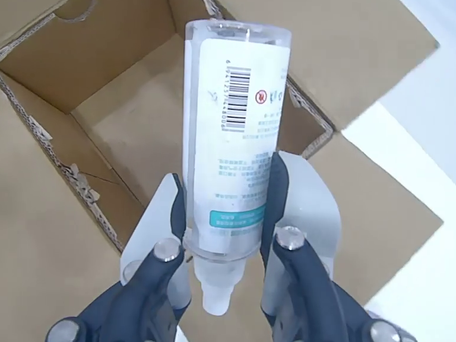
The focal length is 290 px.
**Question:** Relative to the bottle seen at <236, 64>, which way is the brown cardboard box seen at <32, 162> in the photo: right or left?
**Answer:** left

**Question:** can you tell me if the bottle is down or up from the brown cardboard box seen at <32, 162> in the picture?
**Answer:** up

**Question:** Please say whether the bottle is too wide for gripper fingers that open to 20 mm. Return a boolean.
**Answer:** True

